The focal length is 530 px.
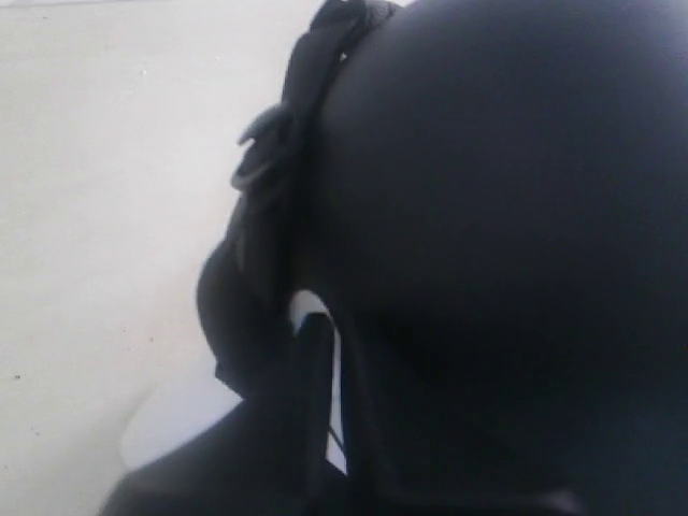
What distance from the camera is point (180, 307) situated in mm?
424

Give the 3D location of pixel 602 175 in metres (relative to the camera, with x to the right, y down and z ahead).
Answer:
(0.045, -0.010, 0.092)

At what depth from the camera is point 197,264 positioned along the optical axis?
45.0 cm

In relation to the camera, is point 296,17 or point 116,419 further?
point 296,17

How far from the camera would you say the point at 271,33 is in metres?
0.655

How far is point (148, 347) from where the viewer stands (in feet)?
1.302

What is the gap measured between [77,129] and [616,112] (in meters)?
0.454

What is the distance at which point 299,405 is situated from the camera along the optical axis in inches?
3.01

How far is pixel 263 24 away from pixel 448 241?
619 millimetres

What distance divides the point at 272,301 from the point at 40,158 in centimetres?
37.1

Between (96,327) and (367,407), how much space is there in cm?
35.9

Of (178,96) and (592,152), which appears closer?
(592,152)

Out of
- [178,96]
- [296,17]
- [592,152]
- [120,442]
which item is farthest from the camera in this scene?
[296,17]

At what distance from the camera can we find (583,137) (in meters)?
0.094

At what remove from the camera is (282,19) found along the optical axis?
26.79 inches

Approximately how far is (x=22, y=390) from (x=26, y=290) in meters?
0.069

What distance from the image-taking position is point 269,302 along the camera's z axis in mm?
133

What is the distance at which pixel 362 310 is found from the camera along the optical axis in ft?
0.380

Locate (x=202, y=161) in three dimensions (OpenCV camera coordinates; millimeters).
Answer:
(-133, -69, 506)

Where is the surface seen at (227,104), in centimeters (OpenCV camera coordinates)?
(-12.0, -13.6, 55.8)

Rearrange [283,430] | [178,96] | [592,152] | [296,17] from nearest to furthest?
[283,430] < [592,152] < [178,96] < [296,17]

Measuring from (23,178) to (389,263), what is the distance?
39.1cm

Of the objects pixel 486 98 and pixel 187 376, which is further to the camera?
pixel 187 376
